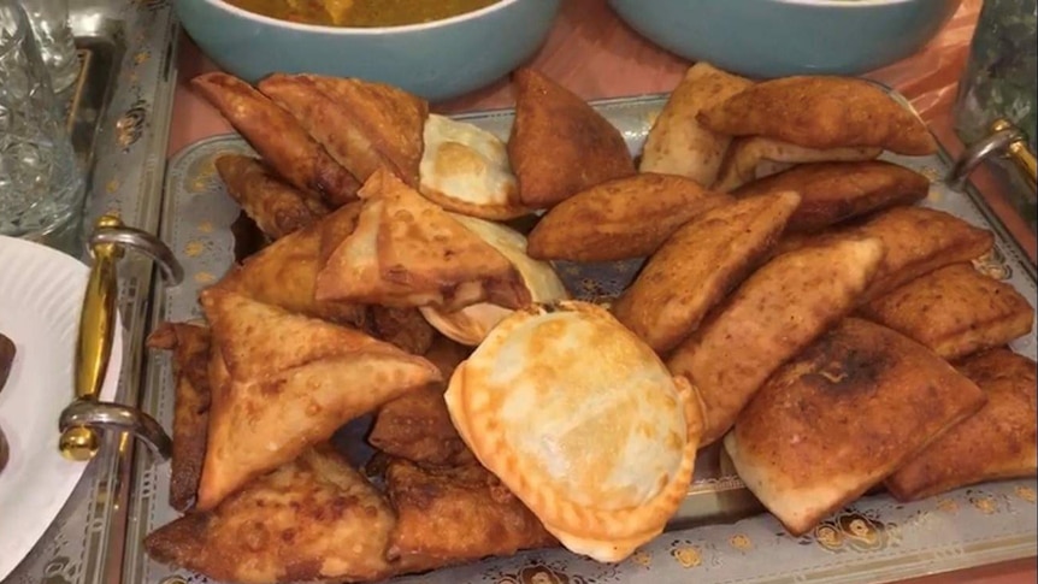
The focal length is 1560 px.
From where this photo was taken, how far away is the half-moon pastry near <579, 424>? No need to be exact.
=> 60cm.
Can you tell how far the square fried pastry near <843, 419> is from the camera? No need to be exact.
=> 62cm.
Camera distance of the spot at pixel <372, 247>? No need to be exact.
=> 65cm.
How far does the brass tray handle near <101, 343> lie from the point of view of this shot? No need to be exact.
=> 66cm.
